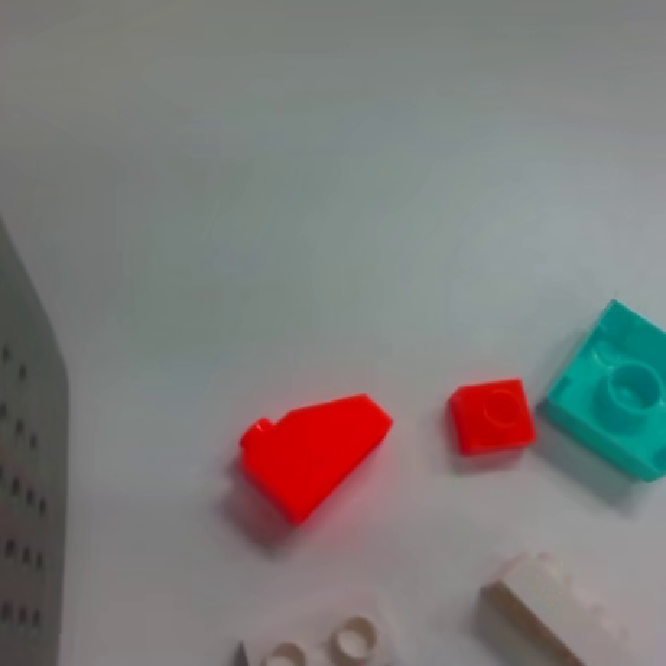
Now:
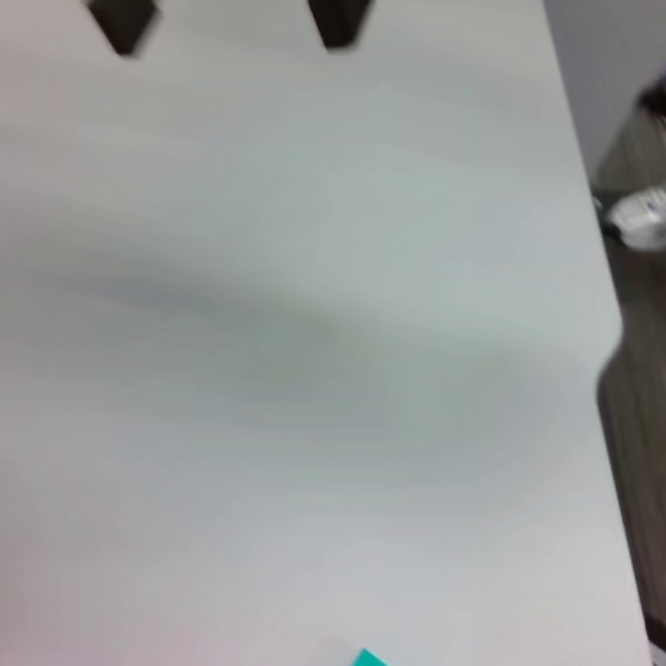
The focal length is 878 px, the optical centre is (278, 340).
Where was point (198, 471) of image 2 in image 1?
[337, 66]
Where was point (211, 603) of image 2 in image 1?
[368, 248]
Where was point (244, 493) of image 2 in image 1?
[407, 94]
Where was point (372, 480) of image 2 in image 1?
[602, 67]
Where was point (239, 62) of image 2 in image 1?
out of view
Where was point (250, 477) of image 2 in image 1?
[415, 71]
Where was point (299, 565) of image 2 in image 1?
[495, 193]
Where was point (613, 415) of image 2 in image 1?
out of view
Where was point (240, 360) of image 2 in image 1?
out of view
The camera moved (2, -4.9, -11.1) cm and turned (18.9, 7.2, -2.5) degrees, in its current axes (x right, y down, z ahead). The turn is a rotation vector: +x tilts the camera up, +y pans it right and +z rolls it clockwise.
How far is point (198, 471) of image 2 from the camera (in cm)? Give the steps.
In image 1: (337, 66)
Lens distortion: small
Without the rotation = (337, 66) rotated by (-18.9, -7.2, 2.5) degrees = (231, 365)
Shift in y = 365 − 471 = -106 px
Pixels from centre = 365 − 340 = 25 px
Depth = (focal length × move down − pixels from centre × move ahead) / shift = (878 × (-4.9) − 25 × (-11.1)) / (-106) = (-4302.2 − (-277.5)) / (-106) = -4024.7 / (-106) = 38.0 cm
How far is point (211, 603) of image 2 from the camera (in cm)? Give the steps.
In image 1: (368, 248)
Lens distortion: small
Without the rotation = (368, 248) rotated by (-18.9, -7.2, 2.5) degrees = (255, 543)
Shift in y = 543 − 603 = -60 px
Pixels from centre = 543 − 340 = 203 px
Depth = (focal length × move down − pixels from centre × move ahead) / shift = (878 × (-4.9) − 203 × (-11.1)) / (-60) = (-4302.2 − (-2253.3)) / (-60) = -2048.9 / (-60) = 34.1 cm
